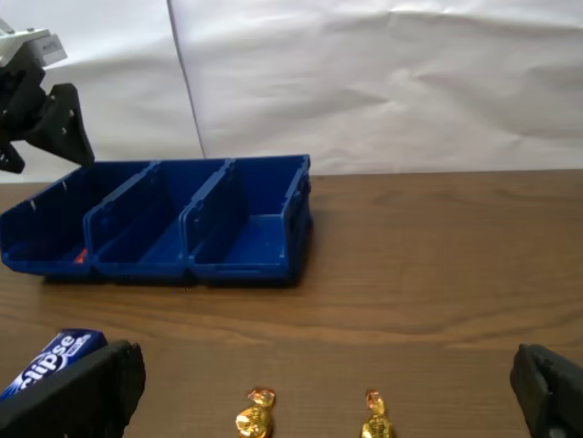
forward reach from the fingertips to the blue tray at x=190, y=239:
24.9 cm
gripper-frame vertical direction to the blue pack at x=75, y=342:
Down
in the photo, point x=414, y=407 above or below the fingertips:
Below
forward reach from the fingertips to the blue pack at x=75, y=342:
15.6 cm
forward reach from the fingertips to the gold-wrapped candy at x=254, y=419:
9.7 cm
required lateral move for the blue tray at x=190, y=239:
Left
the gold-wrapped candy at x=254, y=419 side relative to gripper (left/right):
Left
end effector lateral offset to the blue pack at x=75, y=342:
20.8 cm left
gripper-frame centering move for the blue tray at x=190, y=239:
14.0 cm left; 11.9 cm down
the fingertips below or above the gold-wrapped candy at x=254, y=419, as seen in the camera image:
Above
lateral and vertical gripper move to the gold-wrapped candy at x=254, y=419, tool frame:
5.4 cm left; 16.7 cm down
